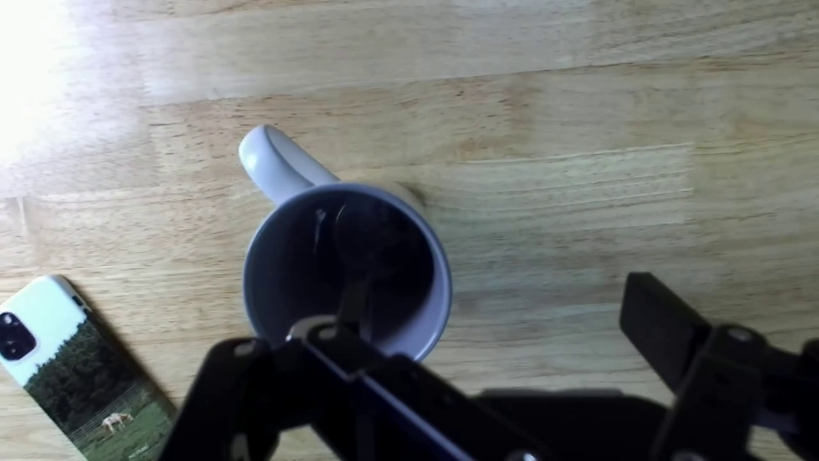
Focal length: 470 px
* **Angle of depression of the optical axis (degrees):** 79
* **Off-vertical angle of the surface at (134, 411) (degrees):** 90
